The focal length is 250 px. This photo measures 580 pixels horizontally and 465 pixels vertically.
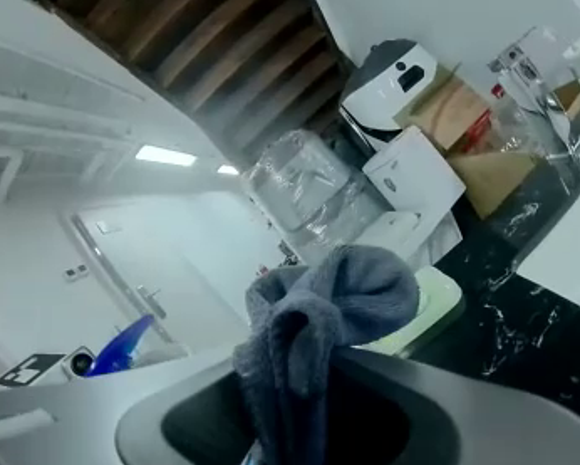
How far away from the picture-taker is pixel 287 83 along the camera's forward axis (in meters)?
1.952

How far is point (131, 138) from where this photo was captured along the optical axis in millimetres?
2188

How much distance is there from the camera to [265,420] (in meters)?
0.074

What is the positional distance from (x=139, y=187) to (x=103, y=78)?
1.729 meters

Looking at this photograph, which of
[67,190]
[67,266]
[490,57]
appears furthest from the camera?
[67,190]

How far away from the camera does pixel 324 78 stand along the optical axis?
2.081 meters

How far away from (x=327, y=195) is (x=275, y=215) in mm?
315

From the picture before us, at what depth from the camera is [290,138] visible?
1310 mm

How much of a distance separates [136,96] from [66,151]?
29.75 inches

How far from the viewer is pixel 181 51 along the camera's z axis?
1351mm

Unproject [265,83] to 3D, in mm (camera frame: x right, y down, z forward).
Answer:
(-193, -1152, 1765)

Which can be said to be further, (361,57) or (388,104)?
(361,57)

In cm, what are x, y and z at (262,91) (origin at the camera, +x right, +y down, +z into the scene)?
(-22.4, -111.3, 182.4)

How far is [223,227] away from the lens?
4.150m

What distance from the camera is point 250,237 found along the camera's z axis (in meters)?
4.811

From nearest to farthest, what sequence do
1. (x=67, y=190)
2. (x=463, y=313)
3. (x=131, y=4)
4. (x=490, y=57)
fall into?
1. (x=463, y=313)
2. (x=490, y=57)
3. (x=131, y=4)
4. (x=67, y=190)

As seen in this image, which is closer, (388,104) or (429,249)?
(429,249)

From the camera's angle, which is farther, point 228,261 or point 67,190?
point 228,261

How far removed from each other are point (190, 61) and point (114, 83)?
0.681 meters

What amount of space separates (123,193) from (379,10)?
296.1 centimetres

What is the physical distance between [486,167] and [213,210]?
410.9 cm

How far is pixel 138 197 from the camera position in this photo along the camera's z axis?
2.786 meters

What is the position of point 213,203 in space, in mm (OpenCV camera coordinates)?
(-1399, -514, 4504)
